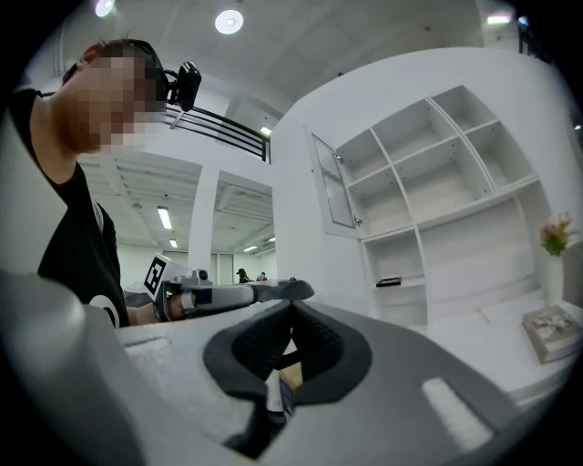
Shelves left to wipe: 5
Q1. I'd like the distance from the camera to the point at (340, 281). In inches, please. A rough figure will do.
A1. 40

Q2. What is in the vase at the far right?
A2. Flowers

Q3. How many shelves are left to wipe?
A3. 5 shelves

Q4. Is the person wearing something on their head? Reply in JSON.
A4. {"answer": "yes"}

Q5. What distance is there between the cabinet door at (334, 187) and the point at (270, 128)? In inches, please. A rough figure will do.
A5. 194

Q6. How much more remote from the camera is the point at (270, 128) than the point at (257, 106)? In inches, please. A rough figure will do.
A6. 52

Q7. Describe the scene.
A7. A fisheye view from a gripper shows its dark jaws in the foreground and a person in a black top with a head-mounted device on the left. On the right is a white wall unit with mostly empty shelves, with flowers in a vase and a book-like object on the surface below. Behind the person is a bright, open room with ceiling lights and an upper-level railing.

